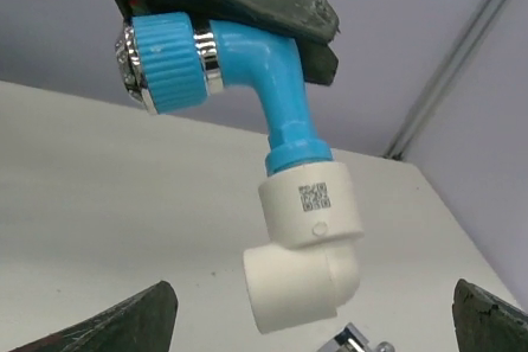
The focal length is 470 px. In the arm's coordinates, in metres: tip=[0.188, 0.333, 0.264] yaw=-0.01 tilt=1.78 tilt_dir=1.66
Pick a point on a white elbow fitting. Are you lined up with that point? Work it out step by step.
White elbow fitting: pixel (301, 275)
Where the gripper would land if lowered vertically: below the picture
Error right in the picture: about 0.000 m
Error up in the picture: about 0.018 m
Picture right, in the arm's axes = (cos(yaw), sin(yaw)) = (cos(-0.01), sin(-0.01)) = (1.000, -0.010)
Picture up, in the arm's axes = (-sin(yaw), cos(yaw)) = (0.010, 1.000)
Move = error right * picture right + error up * picture up = 0.000 * (1.000, -0.010) + 0.018 * (0.010, 1.000) = (0.000, 0.018) m
Target = tip + move = (0.188, 0.333) + (0.000, 0.018) = (0.188, 0.351) m
Distance to move = sqrt(0.000^2 + 0.018^2) = 0.018 m
Lined up (within 0.02 m)? 0.018 < 0.02, so yes
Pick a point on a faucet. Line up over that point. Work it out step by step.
Faucet: pixel (175, 62)
Where the gripper would land if lowered vertically: below the picture
Error right in the picture: about -0.071 m
Error up in the picture: about 0.073 m
Picture right, in the arm's axes = (cos(yaw), sin(yaw)) = (cos(-0.01), sin(-0.01)) = (1.000, -0.010)
Picture up, in the arm's axes = (-sin(yaw), cos(yaw)) = (0.010, 1.000)
Move = error right * picture right + error up * picture up = -0.071 * (1.000, -0.010) + 0.073 * (0.010, 1.000) = (-0.070, 0.074) m
Target = tip + move = (0.188, 0.333) + (-0.070, 0.074) = (0.118, 0.407) m
Distance to move = sqrt((-0.070)^2 + 0.074^2) = 0.102 m
Already lined up (within 0.02 m)? 0.102 >= 0.02, so no
